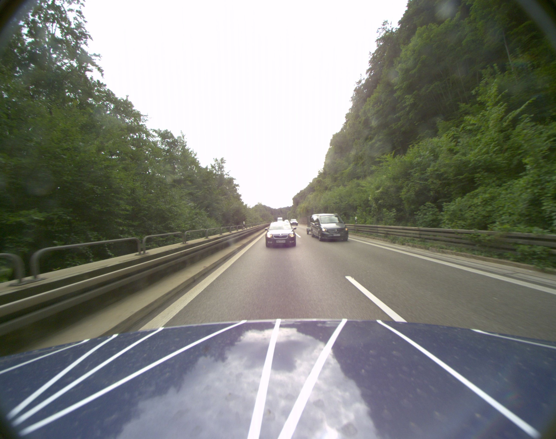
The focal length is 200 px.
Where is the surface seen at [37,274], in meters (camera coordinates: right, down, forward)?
(-9.99, 2.18, 8.07)

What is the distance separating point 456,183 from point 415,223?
2.97 metres

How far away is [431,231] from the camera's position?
10082 millimetres

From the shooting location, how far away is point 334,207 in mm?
24862

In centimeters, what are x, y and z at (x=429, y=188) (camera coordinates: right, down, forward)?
(853, -187, 1109)

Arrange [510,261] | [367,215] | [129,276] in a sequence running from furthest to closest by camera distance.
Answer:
1. [367,215]
2. [510,261]
3. [129,276]

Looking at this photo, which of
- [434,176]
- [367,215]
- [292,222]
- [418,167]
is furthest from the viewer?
[292,222]

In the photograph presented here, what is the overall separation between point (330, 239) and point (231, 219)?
21.1 metres

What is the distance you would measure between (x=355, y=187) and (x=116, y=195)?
2391 centimetres

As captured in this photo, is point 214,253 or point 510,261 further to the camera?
point 214,253

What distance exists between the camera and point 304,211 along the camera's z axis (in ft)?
180

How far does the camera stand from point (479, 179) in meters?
9.47

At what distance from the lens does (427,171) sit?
38.1 feet

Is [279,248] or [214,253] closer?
[214,253]

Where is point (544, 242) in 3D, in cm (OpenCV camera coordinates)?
(657, 51, 483)

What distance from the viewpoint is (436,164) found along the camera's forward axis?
1162 cm

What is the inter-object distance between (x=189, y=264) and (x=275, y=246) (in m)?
5.07

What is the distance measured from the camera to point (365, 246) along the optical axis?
11.1 metres

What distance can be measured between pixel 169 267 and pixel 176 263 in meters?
0.32

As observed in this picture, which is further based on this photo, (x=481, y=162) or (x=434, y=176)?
(x=434, y=176)

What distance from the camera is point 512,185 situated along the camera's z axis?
26.9 feet

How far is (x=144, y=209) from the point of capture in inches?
511

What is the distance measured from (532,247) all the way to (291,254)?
24.6 feet
